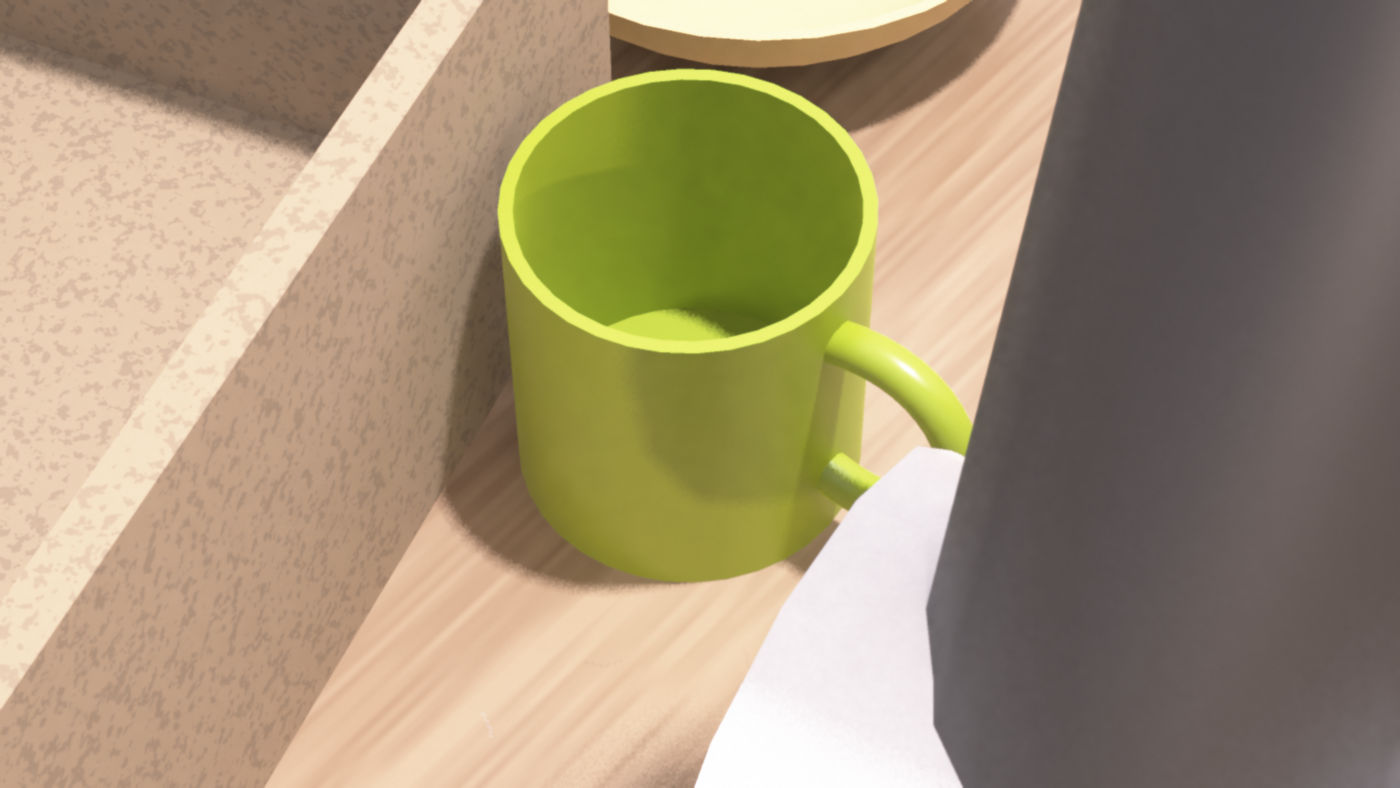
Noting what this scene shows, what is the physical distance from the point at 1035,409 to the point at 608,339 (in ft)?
0.716

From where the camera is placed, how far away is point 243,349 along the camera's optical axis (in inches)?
20.05

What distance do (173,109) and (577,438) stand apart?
17.7 cm

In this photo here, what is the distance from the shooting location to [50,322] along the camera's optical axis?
0.665 meters

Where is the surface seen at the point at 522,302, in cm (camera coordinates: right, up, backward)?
(-3.7, 1.9, -57.6)

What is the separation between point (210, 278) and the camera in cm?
67.4

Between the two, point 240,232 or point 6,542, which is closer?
point 6,542

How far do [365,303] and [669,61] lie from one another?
188 millimetres

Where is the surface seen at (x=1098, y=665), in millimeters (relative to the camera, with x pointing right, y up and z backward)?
(51, -35, -357)

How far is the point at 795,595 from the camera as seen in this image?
15.76 inches

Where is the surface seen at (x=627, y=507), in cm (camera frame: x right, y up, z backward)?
(-1.6, -2.5, -60.4)

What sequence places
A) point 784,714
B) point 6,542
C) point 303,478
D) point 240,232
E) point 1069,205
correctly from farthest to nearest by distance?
point 240,232, point 6,542, point 303,478, point 784,714, point 1069,205

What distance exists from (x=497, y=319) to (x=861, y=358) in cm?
10.3

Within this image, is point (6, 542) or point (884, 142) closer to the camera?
point (6, 542)

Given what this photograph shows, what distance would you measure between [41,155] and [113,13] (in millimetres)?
40

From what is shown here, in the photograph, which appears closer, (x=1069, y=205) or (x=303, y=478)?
(x=1069, y=205)

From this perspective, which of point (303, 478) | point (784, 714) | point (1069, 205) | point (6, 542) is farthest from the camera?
point (6, 542)

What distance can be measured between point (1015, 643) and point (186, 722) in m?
0.224

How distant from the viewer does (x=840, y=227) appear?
0.611 m

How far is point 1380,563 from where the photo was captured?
336mm

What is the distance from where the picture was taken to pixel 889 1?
2.390 feet

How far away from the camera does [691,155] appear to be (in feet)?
2.047

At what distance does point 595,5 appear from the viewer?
0.631m
